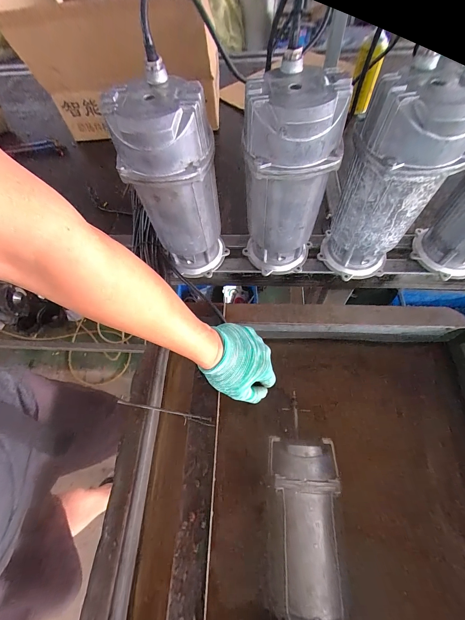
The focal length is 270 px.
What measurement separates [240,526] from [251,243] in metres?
0.511

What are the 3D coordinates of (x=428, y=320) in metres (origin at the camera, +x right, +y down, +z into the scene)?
(0.348, 0.018, 0.475)

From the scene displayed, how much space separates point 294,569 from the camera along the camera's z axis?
0.398 metres

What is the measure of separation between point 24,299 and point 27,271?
1515 mm

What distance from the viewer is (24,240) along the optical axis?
0.610 feet

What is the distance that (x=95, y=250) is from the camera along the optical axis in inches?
8.14

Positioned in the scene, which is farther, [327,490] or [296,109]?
[327,490]

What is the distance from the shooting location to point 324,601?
37.9 cm

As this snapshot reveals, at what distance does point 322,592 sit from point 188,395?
1.173 feet

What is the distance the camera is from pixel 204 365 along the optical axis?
36.7cm

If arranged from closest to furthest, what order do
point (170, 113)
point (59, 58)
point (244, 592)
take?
point (170, 113), point (244, 592), point (59, 58)

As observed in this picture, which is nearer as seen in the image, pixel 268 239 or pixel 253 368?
pixel 253 368

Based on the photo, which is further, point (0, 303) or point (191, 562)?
point (0, 303)

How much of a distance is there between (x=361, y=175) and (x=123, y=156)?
1.040 ft

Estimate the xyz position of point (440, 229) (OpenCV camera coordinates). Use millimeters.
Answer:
(383, -148, 493)

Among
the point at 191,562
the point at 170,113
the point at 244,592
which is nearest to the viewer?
the point at 170,113

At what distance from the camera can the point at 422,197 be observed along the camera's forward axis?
1.185ft

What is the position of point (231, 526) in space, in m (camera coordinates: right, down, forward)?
(-0.002, 0.354, 0.437)

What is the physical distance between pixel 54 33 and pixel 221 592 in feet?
3.998

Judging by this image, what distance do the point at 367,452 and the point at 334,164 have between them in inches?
19.58

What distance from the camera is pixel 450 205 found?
1.534 feet

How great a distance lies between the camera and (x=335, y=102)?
0.968 feet

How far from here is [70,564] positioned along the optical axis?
0.591 m
